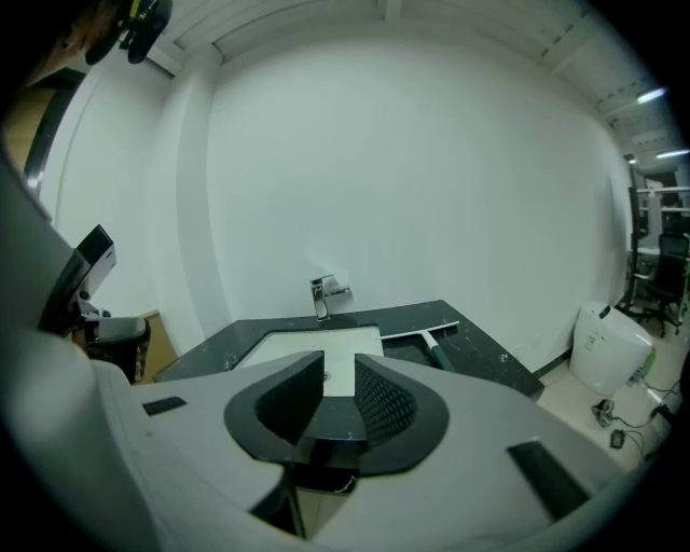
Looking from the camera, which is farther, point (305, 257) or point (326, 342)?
point (305, 257)

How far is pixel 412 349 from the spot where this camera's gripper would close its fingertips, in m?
0.34

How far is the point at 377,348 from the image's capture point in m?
0.42

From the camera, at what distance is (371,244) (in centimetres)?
62.1

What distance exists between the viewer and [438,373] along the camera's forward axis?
69mm

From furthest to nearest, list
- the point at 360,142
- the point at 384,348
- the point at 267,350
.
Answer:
the point at 360,142, the point at 267,350, the point at 384,348

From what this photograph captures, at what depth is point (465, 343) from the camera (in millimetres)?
329

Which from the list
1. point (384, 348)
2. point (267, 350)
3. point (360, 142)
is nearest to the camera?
point (384, 348)

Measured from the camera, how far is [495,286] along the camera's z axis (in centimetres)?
57.7

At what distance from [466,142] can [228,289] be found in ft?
4.33

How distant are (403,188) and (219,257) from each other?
35.49 inches

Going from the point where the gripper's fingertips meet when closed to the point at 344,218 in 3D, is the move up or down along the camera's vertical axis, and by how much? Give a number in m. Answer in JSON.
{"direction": "up", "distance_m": 0.270}

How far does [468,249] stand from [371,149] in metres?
0.57

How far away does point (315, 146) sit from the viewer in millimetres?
571

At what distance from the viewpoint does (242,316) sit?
75.0 centimetres

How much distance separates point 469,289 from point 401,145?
2.185ft

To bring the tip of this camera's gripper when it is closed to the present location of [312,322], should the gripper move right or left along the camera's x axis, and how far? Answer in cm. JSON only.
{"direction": "left", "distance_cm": 11.9}

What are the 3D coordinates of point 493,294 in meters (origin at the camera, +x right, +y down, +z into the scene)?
(0.683, 0.096, 0.585)

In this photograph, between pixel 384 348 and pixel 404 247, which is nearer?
pixel 384 348

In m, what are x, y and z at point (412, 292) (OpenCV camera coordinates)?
(0.280, 0.077, 0.631)

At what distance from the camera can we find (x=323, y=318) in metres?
0.62

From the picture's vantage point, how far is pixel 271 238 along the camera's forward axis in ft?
2.16

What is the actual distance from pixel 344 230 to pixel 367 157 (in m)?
0.31

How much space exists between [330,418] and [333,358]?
0.632ft

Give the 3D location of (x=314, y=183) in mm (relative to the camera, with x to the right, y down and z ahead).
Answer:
(-118, -364, 601)

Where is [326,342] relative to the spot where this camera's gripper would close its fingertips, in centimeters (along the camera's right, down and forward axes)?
(-5.0, 17.1, 40.2)

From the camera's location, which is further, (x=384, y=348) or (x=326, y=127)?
(x=326, y=127)
